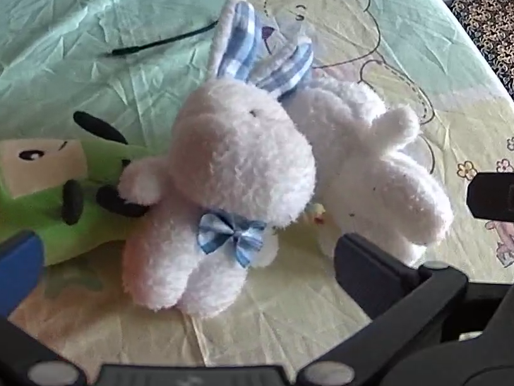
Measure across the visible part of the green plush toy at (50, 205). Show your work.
Actual size ≈ 7.0 cm
Edge pixels: (48, 138), (53, 266)
Size in pixels = √((53 − 48)² + (266 − 138)²) = 128 px
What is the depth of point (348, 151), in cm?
24.6
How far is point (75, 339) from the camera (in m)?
0.238
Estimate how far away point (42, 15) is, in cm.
44.8
